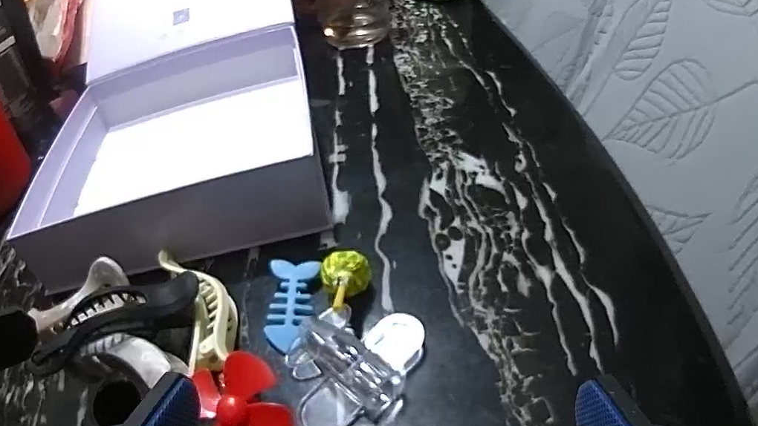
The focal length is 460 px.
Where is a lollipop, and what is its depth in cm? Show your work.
Position in the image: (345, 272)
Edge pixels: (323, 285), (370, 266)
Apparent size = sqrt((370 - 323)^2 + (285 - 266)^2) = 51 px
Real size ≈ 2.6 cm
Depth = focal length * real size / apparent size = 460 * 2.6 / 51 = 23.5 cm
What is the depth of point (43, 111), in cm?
40.6
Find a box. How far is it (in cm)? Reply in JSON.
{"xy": [184, 148], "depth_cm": 36.1}
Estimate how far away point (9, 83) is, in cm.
34.9
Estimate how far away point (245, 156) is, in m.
0.345
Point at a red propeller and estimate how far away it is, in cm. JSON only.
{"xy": [267, 423], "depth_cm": 18.1}
